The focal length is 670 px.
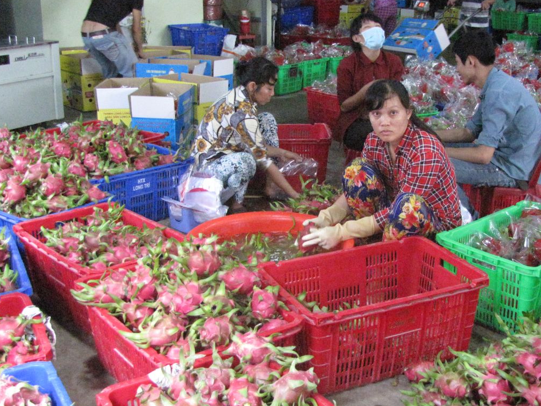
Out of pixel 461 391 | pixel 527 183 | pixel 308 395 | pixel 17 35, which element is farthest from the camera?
pixel 17 35

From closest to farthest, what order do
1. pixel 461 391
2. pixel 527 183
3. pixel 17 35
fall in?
pixel 461 391 < pixel 527 183 < pixel 17 35

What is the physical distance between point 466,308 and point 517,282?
27cm

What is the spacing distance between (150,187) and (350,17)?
24.9 ft

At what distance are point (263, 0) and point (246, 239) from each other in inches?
280

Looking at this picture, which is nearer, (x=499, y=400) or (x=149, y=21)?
(x=499, y=400)

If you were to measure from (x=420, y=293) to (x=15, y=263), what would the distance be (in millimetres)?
1566

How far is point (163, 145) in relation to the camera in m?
4.67

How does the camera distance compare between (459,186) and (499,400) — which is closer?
(499,400)

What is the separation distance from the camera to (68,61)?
24.1 ft

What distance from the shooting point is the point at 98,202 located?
11.2ft

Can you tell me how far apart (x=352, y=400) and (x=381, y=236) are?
1.00m

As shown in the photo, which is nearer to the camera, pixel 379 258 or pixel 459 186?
pixel 379 258

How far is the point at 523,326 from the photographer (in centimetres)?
231

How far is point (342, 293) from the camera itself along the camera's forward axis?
277 cm

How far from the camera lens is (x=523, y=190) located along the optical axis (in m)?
3.82

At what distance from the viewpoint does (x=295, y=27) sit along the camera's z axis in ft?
33.5

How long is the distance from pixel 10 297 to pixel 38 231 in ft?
2.82

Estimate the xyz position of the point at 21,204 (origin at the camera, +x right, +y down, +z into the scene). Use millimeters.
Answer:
(-1219, 9, 3382)

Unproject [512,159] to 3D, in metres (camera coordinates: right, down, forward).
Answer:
(1.38, -0.25, 3.77)

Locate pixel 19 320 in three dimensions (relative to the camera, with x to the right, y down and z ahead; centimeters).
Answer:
(-79, 37, 217)

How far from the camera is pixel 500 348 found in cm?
226

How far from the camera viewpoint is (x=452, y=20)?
415 inches
